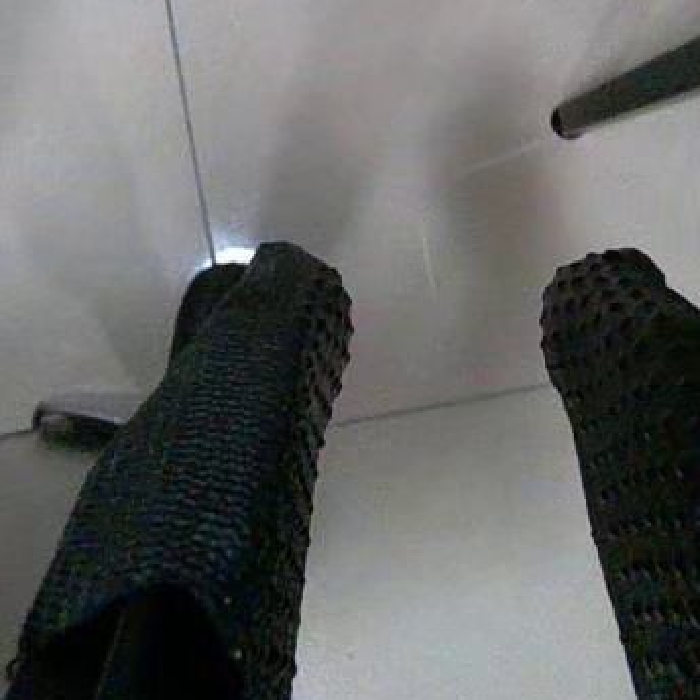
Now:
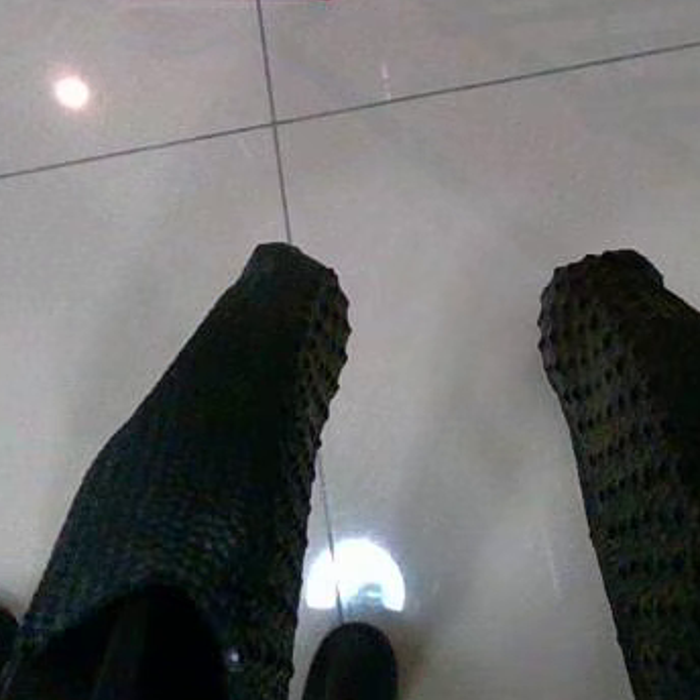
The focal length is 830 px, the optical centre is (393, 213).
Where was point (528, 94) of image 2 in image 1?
out of view
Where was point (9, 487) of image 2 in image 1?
out of view
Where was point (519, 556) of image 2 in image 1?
[401, 186]
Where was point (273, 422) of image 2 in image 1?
on the gripper
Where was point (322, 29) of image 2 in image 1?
out of view
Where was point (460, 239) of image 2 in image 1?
out of view
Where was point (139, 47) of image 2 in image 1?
out of view
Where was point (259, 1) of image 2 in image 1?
out of view
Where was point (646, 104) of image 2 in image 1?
out of view
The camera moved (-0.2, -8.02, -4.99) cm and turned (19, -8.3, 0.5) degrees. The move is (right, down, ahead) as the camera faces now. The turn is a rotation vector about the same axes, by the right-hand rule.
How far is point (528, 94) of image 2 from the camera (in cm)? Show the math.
In image 1: out of view, so can't triangulate
Depth ≈ 70.8 cm
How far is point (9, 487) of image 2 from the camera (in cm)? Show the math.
In image 1: out of view, so can't triangulate
Depth ≈ 67.8 cm
